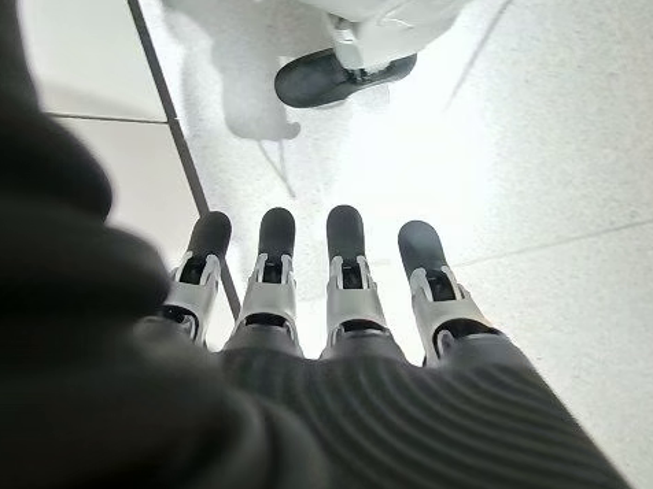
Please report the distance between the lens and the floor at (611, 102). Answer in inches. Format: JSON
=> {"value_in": 19.0}
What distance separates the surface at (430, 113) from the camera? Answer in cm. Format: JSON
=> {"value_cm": 49.4}
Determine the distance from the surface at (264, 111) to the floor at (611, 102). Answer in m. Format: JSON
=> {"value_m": 0.389}
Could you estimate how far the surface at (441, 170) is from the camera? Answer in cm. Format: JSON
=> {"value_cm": 50.8}
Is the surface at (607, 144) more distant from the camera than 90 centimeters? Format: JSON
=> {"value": false}
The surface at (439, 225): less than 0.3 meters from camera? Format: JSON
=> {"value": false}
